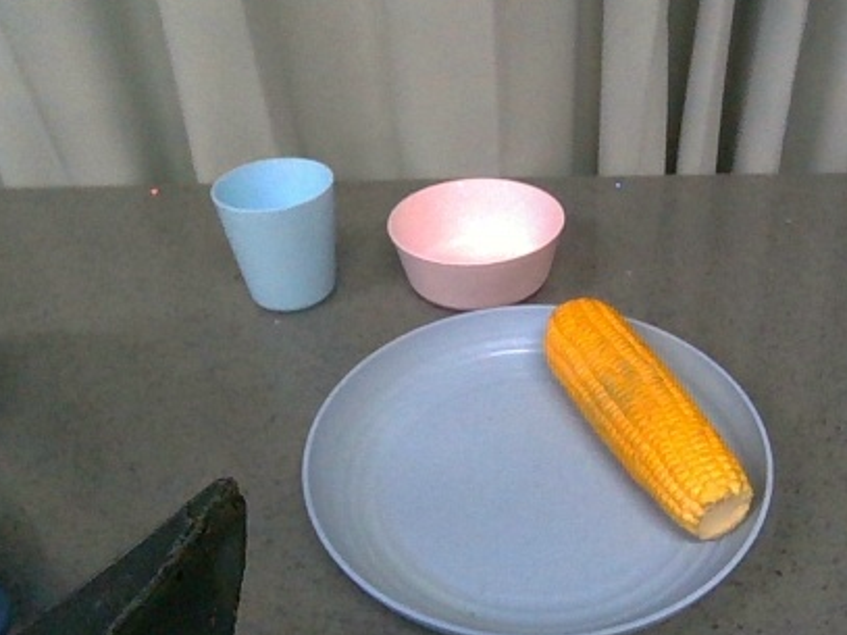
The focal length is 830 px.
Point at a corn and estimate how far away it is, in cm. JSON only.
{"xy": [625, 390], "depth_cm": 40.9}
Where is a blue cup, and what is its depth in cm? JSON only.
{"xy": [273, 219], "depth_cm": 50.4}
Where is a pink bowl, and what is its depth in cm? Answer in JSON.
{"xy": [477, 240], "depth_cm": 61.1}
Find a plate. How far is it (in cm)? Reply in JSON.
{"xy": [463, 494], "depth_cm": 40.8}
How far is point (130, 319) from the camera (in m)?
0.552
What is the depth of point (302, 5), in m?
0.666
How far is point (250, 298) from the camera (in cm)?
57.1
